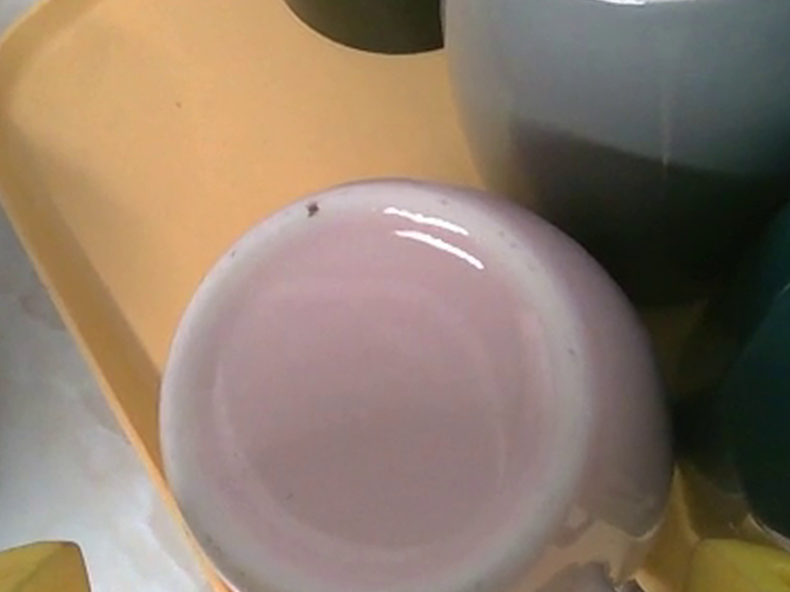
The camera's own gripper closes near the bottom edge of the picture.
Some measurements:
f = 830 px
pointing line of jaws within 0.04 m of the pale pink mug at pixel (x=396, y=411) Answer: yes
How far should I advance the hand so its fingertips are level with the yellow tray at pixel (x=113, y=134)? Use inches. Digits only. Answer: 6.5
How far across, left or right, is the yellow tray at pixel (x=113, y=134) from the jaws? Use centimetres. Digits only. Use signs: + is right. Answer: -7.9
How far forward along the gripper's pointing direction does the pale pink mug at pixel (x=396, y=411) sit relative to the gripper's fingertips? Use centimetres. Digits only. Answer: 1.0
